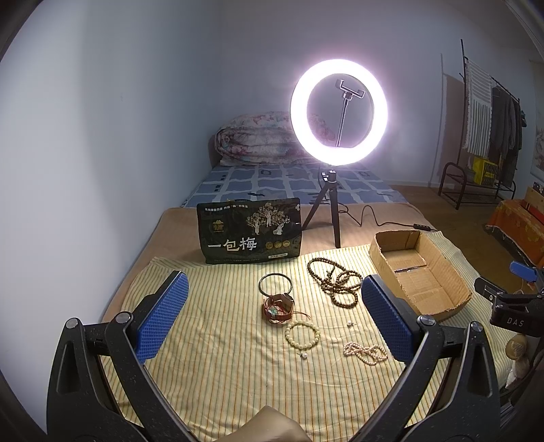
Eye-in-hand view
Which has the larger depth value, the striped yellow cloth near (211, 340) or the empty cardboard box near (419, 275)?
Looks like the empty cardboard box.

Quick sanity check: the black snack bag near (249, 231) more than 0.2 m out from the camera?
yes

